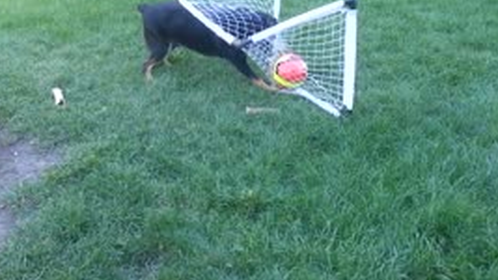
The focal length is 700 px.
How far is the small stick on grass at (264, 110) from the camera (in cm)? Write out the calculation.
Edge pixels: (244, 110), (279, 111)
Real span ~ 20.0 cm
Apparent span = sqrt((279 - 244)**2 + (111 - 110)**2) = 35 px
Distance = focal length * real span / apparent span = 700 * 20.0 / 35 = 400.0 cm
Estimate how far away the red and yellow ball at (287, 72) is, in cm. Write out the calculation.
Edge pixels: (271, 70), (308, 70)
Real span ~ 21.4 cm
Apparent span = 308 - 271 = 37 px
Distance = focal length * real span / apparent span = 700 * 21.4 / 37 = 404.9 cm
